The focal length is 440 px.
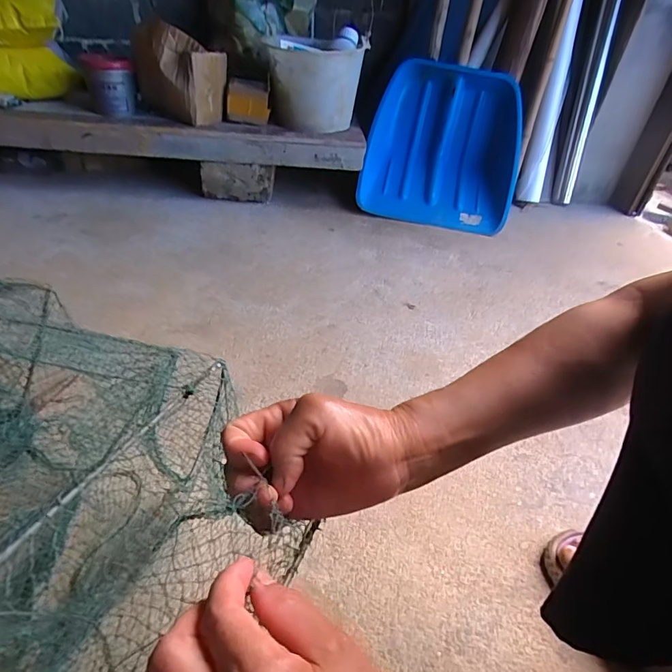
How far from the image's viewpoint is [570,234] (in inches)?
50.01

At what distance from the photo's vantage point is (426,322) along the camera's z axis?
0.825 m

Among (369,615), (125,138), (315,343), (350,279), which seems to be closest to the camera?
(369,615)

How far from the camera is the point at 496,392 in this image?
0.968 feet

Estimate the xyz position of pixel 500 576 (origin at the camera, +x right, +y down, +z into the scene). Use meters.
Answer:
(0.178, 0.260, 0.476)

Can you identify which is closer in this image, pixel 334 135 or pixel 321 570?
pixel 321 570

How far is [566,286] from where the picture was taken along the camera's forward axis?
39.86 inches

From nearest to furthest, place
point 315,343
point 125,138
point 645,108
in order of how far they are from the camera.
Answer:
point 315,343 < point 125,138 < point 645,108

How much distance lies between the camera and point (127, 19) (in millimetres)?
1279

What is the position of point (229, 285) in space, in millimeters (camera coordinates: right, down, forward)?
(-210, -100, 865)

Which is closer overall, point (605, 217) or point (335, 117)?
point (335, 117)

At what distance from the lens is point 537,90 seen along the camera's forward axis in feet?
4.377

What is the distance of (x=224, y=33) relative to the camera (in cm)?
116.8

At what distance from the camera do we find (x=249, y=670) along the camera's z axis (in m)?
0.176

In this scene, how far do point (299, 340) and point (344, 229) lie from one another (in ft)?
1.473

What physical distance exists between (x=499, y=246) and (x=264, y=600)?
1067 millimetres

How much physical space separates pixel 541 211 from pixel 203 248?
101.1cm

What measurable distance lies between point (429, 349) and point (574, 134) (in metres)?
1.098

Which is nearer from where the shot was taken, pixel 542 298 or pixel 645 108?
pixel 542 298

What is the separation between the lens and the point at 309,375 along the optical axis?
68.7 centimetres

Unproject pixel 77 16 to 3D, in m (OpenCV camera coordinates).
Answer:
(-0.740, -0.915, 1.258)

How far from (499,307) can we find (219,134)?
2.478 ft

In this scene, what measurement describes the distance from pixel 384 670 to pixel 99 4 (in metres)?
1.654
